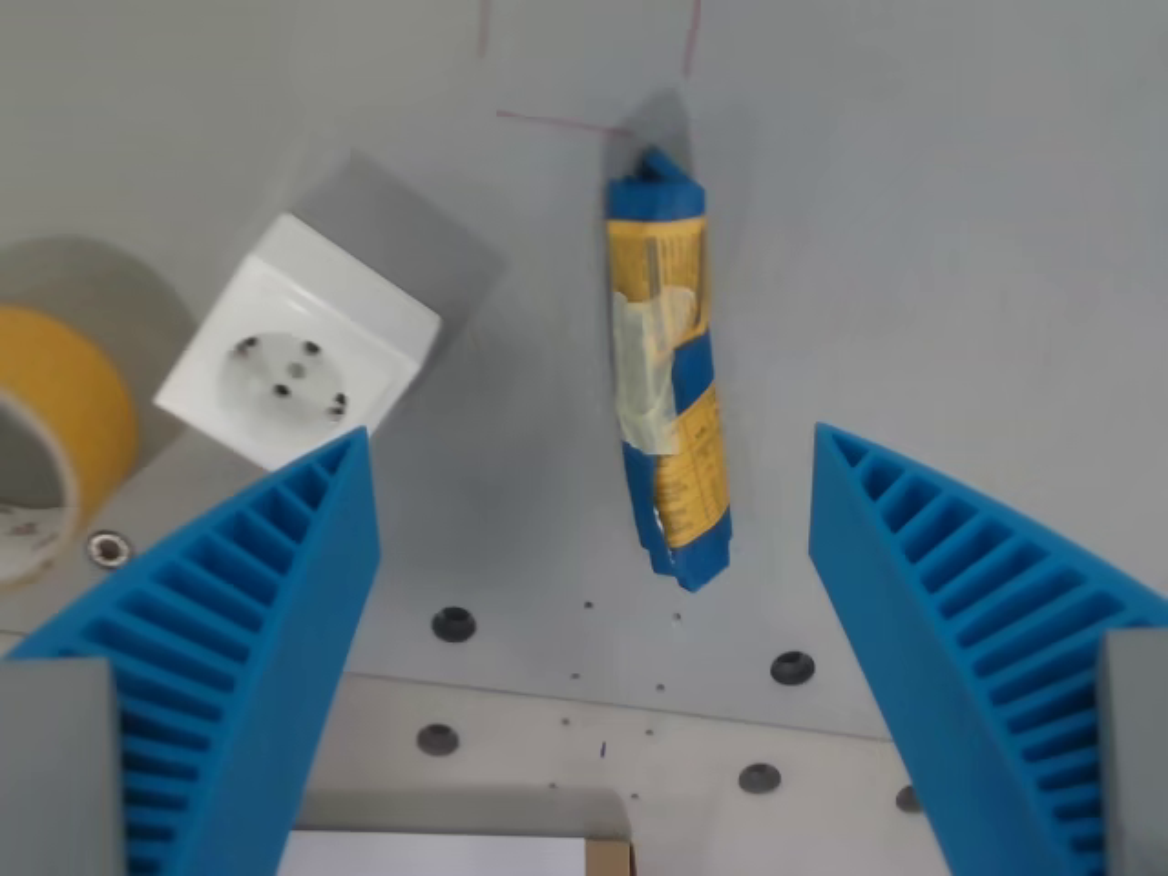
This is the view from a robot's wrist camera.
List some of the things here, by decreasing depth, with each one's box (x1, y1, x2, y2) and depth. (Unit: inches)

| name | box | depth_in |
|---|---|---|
| metal nut | [86, 531, 133, 569] | 17.1 |
| blue and yellow package | [608, 150, 732, 591] | 14.4 |
| yellow tape roll | [0, 307, 137, 589] | 14.4 |
| white power socket | [155, 214, 442, 469] | 14.0 |

